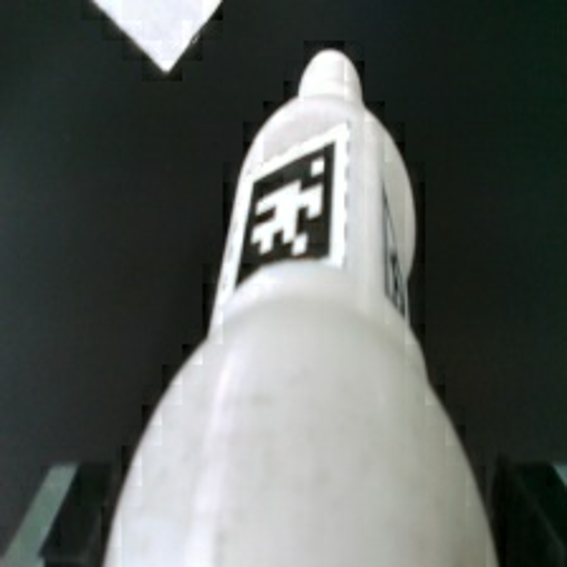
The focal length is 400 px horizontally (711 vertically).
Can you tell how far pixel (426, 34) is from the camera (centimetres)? 17.7 cm.
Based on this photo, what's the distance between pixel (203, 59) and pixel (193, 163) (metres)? 0.031 m.
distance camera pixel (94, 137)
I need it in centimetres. 13.4 cm.
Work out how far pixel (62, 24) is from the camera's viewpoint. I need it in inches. 5.9 in.
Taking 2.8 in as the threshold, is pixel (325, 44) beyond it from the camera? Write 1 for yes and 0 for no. 1
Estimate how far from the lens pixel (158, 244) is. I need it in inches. 4.9 in.
